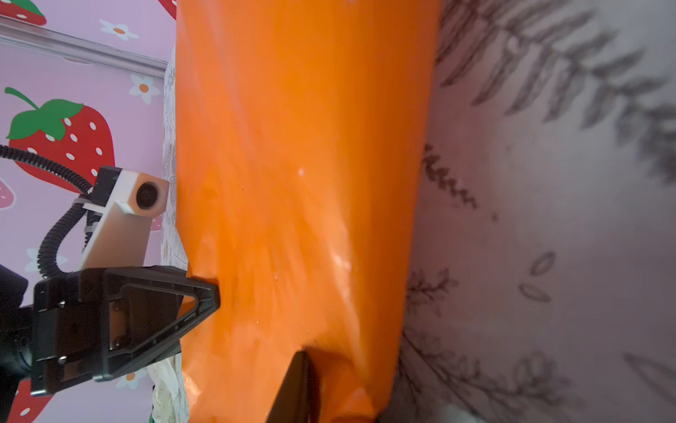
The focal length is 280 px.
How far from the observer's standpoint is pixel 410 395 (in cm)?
7.8

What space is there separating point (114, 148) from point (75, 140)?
0.068 metres

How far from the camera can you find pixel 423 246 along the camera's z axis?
75mm

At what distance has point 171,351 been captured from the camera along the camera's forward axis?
20.2 cm

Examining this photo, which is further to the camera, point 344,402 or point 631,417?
point 344,402

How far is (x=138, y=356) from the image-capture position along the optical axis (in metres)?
0.173

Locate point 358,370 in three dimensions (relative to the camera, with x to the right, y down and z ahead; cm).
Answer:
(0.5, 3.9, 7.4)

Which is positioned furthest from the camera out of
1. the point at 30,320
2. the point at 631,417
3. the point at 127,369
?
the point at 30,320

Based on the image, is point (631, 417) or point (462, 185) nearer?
point (631, 417)

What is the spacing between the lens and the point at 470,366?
0.215ft

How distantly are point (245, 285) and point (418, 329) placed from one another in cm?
9.1

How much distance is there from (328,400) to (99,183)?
0.234 meters

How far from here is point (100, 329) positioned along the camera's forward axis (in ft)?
0.573

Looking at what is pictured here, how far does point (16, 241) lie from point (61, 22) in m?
0.404

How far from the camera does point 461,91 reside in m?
0.067

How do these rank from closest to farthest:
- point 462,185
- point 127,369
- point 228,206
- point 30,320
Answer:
point 462,185, point 228,206, point 127,369, point 30,320

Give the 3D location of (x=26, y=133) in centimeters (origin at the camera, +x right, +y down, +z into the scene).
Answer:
(-61.6, -14.4, 51.9)

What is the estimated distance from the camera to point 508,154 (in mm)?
59

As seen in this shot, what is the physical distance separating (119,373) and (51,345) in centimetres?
4.0

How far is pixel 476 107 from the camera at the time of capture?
64mm

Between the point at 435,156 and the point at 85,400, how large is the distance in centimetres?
89.5

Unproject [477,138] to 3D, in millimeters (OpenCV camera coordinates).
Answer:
(31, -15, 64)
